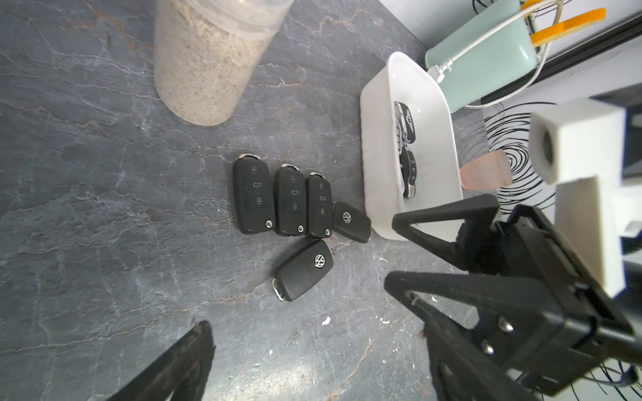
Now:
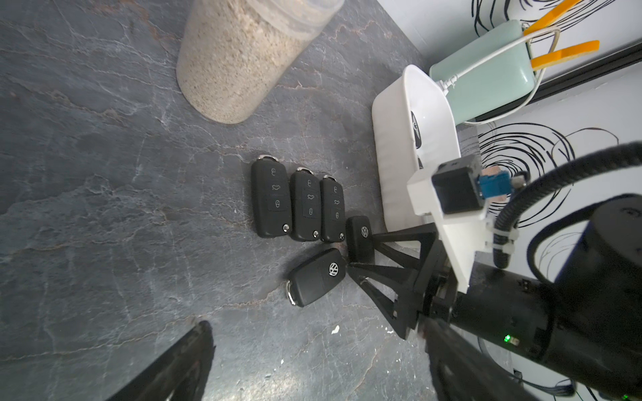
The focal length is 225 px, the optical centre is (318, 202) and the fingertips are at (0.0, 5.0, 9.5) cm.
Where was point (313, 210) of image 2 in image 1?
[298, 205]
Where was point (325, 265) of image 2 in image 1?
[310, 258]
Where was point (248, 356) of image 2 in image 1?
[236, 347]
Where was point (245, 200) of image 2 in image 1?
[228, 198]
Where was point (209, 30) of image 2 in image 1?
[169, 39]
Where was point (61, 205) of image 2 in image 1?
[50, 212]
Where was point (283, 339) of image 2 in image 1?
[271, 331]
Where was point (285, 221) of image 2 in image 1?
[267, 217]
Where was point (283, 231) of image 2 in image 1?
[265, 227]
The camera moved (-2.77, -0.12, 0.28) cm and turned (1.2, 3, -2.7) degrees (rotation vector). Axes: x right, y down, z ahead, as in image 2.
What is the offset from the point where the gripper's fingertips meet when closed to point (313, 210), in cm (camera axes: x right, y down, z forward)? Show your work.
In image 1: (298, 205)
Lens distortion: small
Corrected for the turn = (298, 205) rotated by (-1.2, -3, 2.7) degrees = (286, 209)
Shift in x = 286 − 313 = -27 px
Pixels from centre = 286 − 318 = -32 px
Depth = (focal length × move right − pixels from centre × move ahead) / shift = (225 × (-2.77) − (-32) × 0.28) / (-27) = (-623.25 − (-8.96)) / (-27) = -614.29 / (-27) = 22.8 cm
Right of the camera = (x − centre x) × depth / focal length = (313 − 318) × 22.8 / 225 = -0.5 cm
Down from the camera = (y − centre y) × depth / focal length = (210 − 202) × 22.8 / 225 = 0.8 cm
Offset = (right, down, depth) − fingertips = (-0.5, 0.8, 22.8) − (0.0, 5.0, 9.5) = (-0.5, -4.2, 13.3) cm
Would closing now pinch that exact spot? no
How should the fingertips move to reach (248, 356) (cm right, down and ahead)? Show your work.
In image 1: (236, 347)
Lens distortion: small
Corrected for the turn = (236, 347) rotated by (-1.2, -3, 2.7) degrees = (214, 353)
Shift in x = 214 − 248 = -34 px
Pixels from centre = 214 − 318 = -104 px
Depth = (focal length × move right − pixels from centre × move ahead) / shift = (225 × (-2.77) − (-104) × 0.28) / (-34) = (-623.25 − (-29.12)) / (-34) = -594.13 / (-34) = 17.5 cm
Right of the camera ≈ -5.4 cm
Down from the camera ≈ 11.2 cm
Offset = (right, down, depth) − fingertips = (-5.4, 11.2, 17.5) − (0.0, 5.0, 9.5) = (-5.4, 6.2, 8.0) cm
Would closing now pinch that exact spot? no
